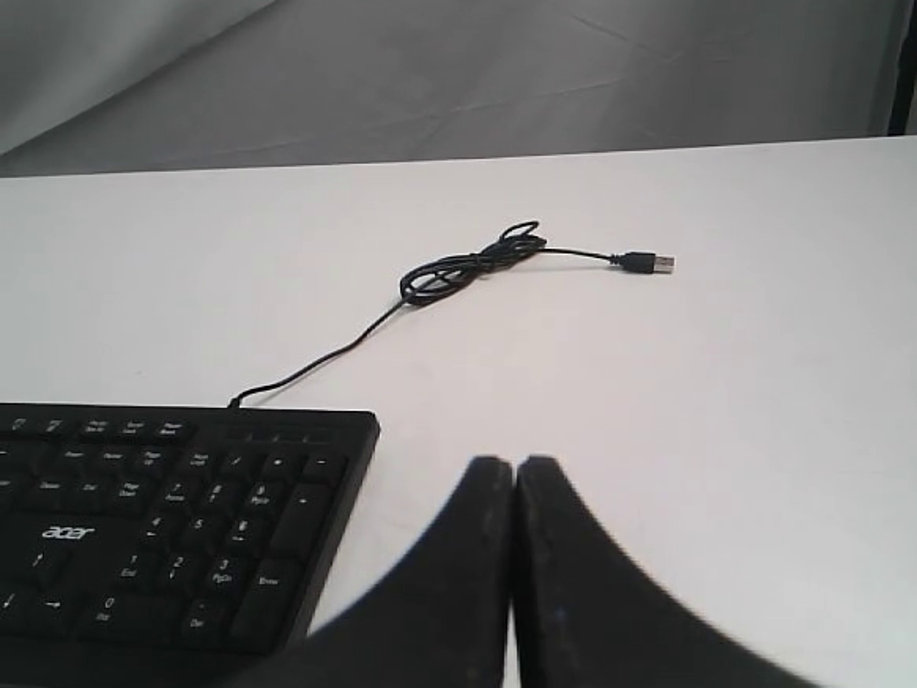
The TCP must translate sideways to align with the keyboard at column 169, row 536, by 13.6 centimetres to the left.
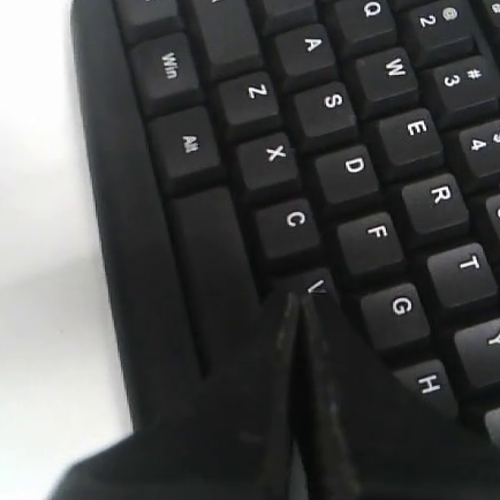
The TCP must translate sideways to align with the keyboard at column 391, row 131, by 2.6 centimetres to the right.
